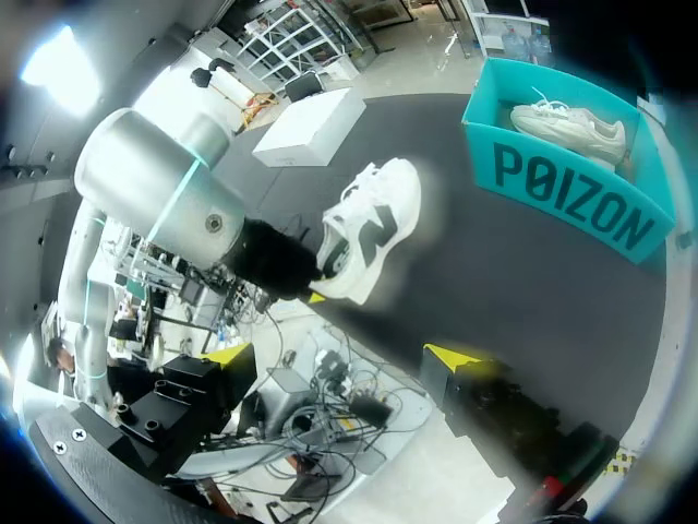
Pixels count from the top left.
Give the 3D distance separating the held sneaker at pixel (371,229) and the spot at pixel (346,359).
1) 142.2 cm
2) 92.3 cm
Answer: 2) 92.3 cm
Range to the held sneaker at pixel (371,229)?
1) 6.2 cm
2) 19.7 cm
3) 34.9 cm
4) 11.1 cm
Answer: 3) 34.9 cm
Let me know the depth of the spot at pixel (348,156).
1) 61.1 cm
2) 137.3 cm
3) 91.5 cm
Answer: 1) 61.1 cm
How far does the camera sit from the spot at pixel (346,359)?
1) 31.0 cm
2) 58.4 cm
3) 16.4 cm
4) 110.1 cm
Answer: 4) 110.1 cm
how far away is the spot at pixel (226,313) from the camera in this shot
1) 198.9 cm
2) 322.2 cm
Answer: 1) 198.9 cm
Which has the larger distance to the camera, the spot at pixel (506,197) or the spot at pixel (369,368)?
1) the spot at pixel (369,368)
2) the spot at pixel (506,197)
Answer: 1) the spot at pixel (369,368)
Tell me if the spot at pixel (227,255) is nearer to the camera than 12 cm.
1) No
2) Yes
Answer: 1) No
